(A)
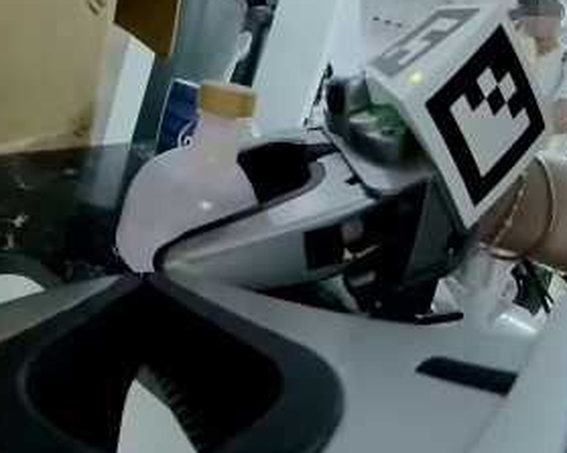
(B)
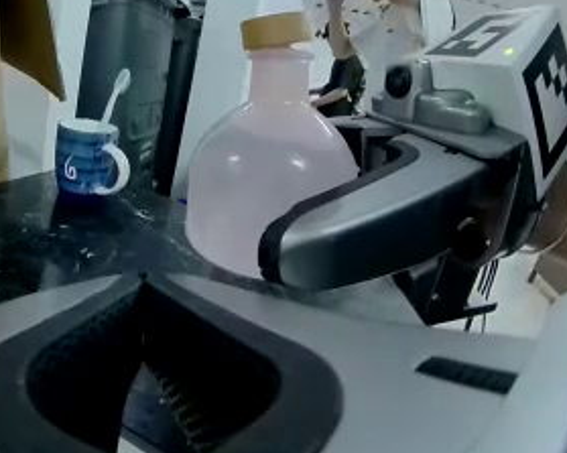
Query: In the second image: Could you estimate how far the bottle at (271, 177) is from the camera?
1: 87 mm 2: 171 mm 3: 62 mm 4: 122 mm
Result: 4
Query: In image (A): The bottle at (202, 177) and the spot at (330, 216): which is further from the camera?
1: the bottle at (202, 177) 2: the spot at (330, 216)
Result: 1
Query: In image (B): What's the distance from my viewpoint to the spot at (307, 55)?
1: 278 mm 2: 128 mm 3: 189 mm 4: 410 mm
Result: 2
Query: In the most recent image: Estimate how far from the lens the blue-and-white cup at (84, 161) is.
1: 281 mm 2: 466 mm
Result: 1
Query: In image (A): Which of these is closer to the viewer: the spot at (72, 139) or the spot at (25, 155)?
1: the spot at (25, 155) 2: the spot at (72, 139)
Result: 1
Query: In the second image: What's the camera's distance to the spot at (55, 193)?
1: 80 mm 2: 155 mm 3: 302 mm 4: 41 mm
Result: 3
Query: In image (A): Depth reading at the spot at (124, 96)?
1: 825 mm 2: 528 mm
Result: 2
